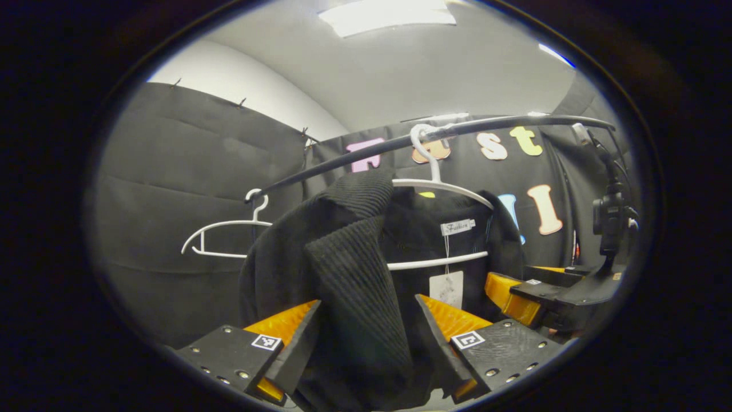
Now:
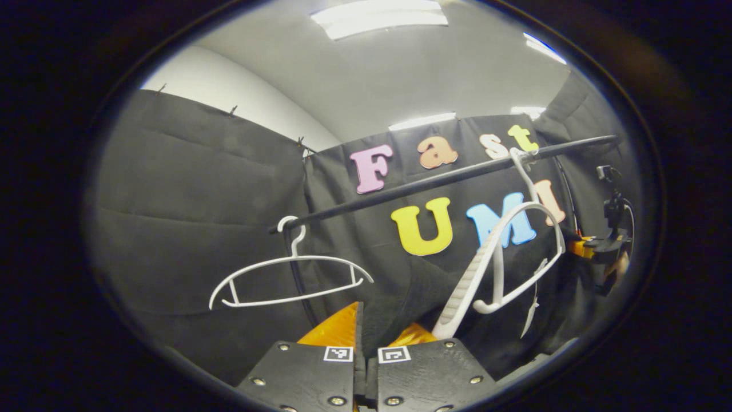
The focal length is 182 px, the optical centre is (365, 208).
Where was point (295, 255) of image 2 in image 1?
[255, 220]
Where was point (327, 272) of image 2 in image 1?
hidden
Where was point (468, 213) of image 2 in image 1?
hidden
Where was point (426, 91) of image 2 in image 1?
[438, 89]
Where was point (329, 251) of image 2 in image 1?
hidden
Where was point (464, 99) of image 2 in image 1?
[477, 99]
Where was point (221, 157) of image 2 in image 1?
[227, 143]
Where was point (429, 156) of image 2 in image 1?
[421, 151]
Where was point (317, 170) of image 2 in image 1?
[316, 159]
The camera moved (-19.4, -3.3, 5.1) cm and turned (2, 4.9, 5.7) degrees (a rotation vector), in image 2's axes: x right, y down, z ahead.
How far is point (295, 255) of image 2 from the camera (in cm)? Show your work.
Match in image 1: (255, 220)
Lens distortion: too large to triangulate
Estimated depth ≈ 38.0 cm
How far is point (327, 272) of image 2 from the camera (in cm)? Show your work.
Match in image 1: hidden, so can't triangulate
Estimated depth ≈ 103.2 cm
